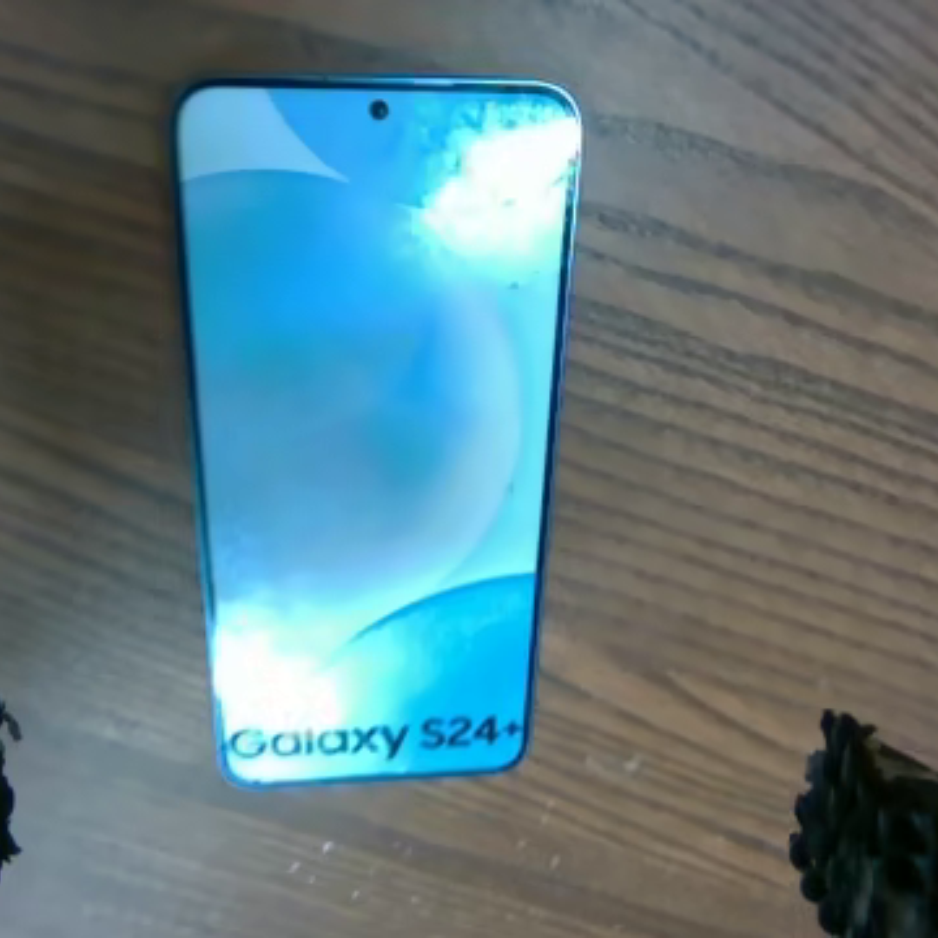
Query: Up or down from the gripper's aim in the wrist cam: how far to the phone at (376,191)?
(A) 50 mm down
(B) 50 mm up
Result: B
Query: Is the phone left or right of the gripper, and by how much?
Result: 7 mm to the left
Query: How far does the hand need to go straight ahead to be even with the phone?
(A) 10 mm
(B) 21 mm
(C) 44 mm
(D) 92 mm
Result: D
